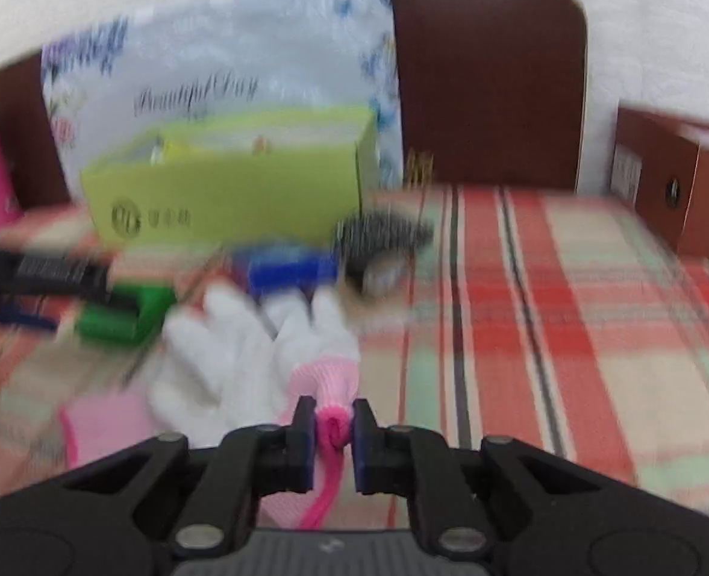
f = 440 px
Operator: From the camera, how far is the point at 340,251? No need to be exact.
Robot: 35 centimetres
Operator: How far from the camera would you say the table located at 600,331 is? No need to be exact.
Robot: 27 centimetres
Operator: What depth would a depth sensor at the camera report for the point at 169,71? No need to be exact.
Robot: 46 centimetres
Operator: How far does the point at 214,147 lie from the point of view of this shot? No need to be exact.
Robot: 50 centimetres
